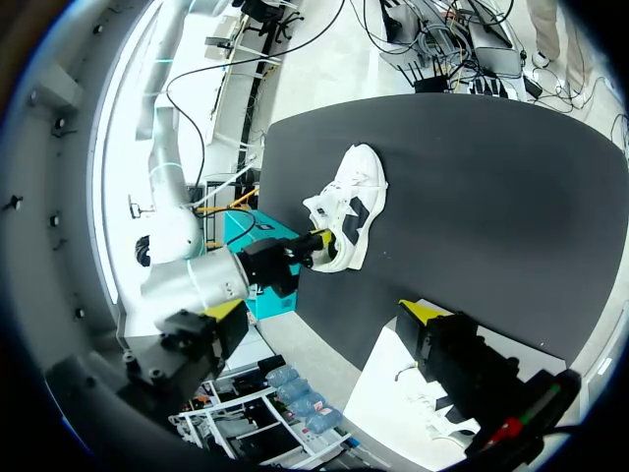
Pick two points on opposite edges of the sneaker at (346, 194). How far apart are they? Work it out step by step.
Actual size: about 28.1 cm
Endpoints: (319, 270), (365, 145)
Apparent size = sqrt((365 - 319)^2 + (270 - 145)^2) = 133 px
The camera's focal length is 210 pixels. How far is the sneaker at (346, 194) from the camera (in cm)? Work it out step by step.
Distance from the camera = focal length * actual size / apparent size = 210 * 28.1 / 133 = 44.4 cm
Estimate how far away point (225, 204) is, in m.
3.154
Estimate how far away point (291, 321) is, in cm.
231.2
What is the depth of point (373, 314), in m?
0.455
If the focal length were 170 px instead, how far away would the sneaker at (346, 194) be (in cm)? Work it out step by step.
Distance from the camera = focal length * actual size / apparent size = 170 * 28.1 / 133 = 35.9 cm
